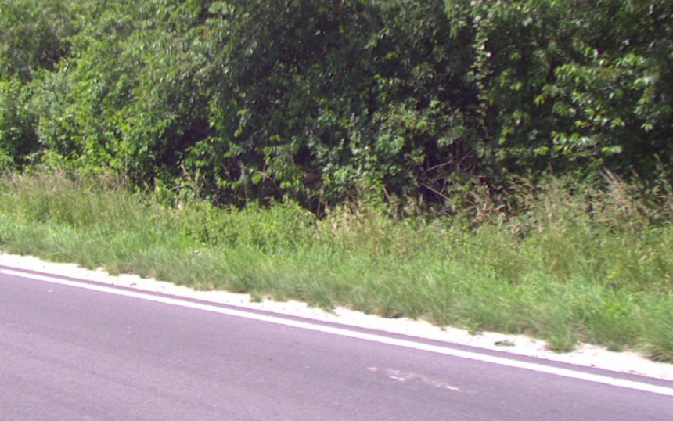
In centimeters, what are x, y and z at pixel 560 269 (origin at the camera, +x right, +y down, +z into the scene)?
(194, 49, 753)

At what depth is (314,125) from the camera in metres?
12.4

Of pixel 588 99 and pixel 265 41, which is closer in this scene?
pixel 588 99

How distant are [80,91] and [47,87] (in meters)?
1.79

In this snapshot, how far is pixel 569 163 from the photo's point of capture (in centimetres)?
1111

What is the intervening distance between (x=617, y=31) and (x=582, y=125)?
125cm

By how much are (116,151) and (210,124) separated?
186cm

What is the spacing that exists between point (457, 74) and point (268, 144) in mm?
3144

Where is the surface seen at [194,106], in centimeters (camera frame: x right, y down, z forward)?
(-262, -187, 1418)

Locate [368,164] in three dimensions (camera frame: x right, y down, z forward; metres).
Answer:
(0.45, -0.67, 11.97)

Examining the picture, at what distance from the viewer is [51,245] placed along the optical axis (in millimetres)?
9566

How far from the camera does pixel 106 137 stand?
14.2 meters

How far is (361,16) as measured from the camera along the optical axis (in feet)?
40.7

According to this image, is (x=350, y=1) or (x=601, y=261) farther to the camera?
(x=350, y=1)

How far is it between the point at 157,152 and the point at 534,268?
312 inches

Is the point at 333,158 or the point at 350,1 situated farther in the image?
the point at 333,158

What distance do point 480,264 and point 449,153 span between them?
4856 mm

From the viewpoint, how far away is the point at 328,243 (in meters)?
9.51

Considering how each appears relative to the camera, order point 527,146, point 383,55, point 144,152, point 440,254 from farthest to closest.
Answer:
1. point 144,152
2. point 383,55
3. point 527,146
4. point 440,254

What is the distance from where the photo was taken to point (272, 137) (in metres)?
12.7

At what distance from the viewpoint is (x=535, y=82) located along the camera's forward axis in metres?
11.4

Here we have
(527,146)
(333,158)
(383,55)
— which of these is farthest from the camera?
(333,158)

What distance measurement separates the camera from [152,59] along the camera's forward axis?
15199mm
